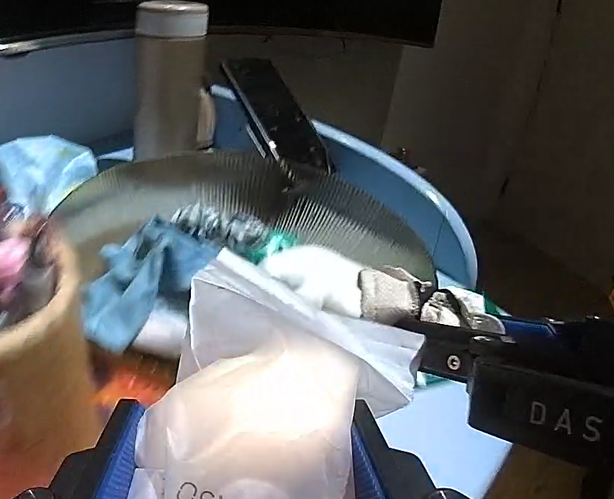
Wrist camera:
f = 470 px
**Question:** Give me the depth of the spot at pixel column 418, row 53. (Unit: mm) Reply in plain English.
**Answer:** 1176 millimeters, roughly.

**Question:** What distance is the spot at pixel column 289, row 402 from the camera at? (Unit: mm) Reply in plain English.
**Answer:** I'd estimate 101 millimeters.

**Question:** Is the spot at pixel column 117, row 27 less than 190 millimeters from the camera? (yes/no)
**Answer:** no

